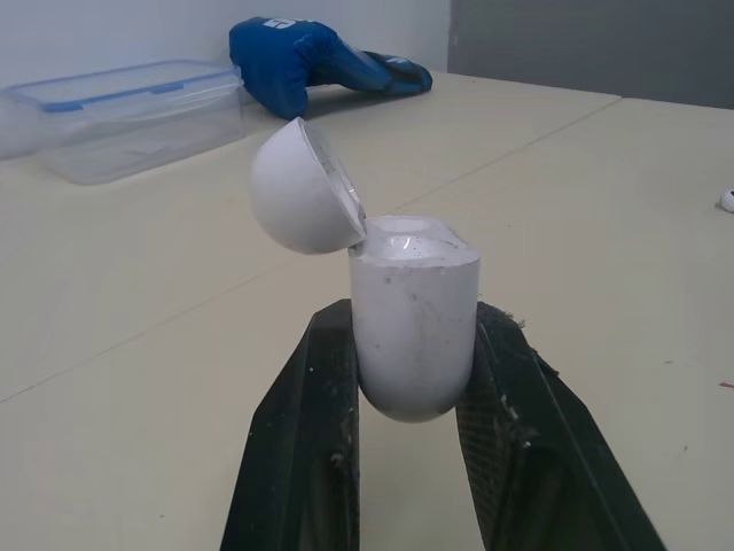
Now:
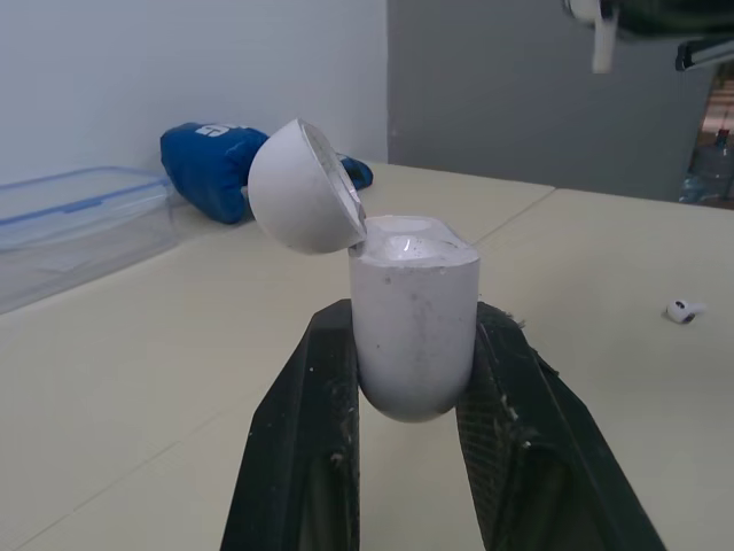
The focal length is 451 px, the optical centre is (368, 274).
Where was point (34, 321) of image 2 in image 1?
[131, 188]
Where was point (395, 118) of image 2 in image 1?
[458, 24]
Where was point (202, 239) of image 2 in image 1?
[269, 130]
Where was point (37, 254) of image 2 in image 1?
[129, 131]
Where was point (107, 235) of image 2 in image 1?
[186, 119]
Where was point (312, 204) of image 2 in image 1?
moved
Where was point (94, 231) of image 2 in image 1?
[175, 114]
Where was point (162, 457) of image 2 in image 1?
[251, 281]
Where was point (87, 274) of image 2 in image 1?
[170, 154]
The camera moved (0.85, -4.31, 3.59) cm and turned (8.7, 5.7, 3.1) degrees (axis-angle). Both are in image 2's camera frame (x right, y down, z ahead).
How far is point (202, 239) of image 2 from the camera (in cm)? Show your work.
Same point in image 1: (269, 130)
Lens distortion: small
Corrected for the turn = (269, 130) rotated by (-8.7, -5.7, -3.1) degrees = (219, 206)
Shift in y = 206 − 239 = -33 px
Pixels from centre = 206 − 274 = -68 px
Depth = (focal length × move down − pixels from centre × move ahead) ÷ shift = (451 × (-4.31) − (-68) × 3.59) ÷ (-33) = (-1943.81 − (-244.12)) ÷ (-33) = -1699.69 ÷ (-33) = 51.5 cm
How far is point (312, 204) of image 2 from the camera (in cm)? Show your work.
Same point in image 1: it moved, so can't triangulate
Depth ≈ 7.0 cm
